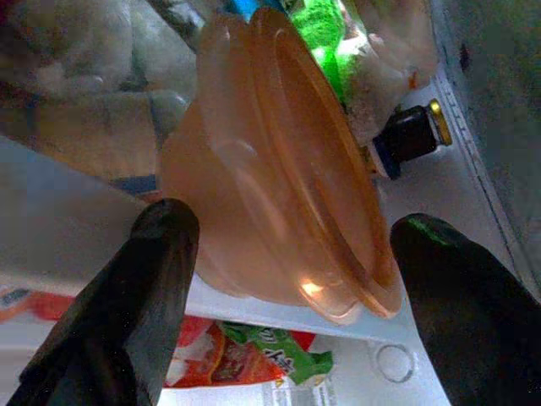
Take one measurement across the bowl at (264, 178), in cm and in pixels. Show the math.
Actual size ≈ 8.6 cm
Opposite edges: (202, 37), (326, 318)
Size in pixels = √((326 - 202)² + (318 - 37)²) = 307 px
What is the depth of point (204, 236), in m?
0.107
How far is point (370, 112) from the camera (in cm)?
38.2
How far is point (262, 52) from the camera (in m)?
0.084
